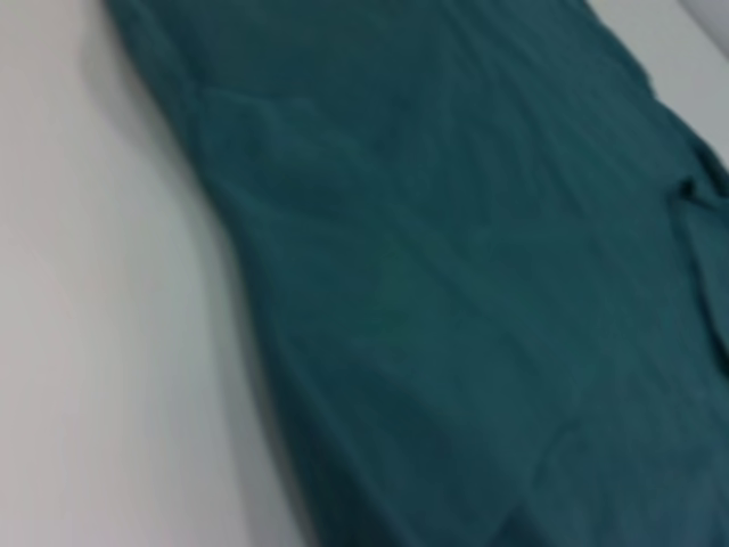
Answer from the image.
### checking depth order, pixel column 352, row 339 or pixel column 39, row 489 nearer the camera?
Pixel column 39, row 489 is nearer the lens.

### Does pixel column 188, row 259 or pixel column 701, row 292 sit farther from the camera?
Pixel column 701, row 292, by depth.

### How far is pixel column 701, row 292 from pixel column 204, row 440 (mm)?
Roughly 344 mm.

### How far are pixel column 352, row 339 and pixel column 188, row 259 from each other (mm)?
It comes to 65 mm.

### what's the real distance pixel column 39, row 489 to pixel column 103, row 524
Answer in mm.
Somewhere around 18 mm.

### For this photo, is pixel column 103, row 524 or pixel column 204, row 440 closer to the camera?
It looks like pixel column 103, row 524 is nearer.

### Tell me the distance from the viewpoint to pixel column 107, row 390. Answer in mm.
About 199 mm from the camera.

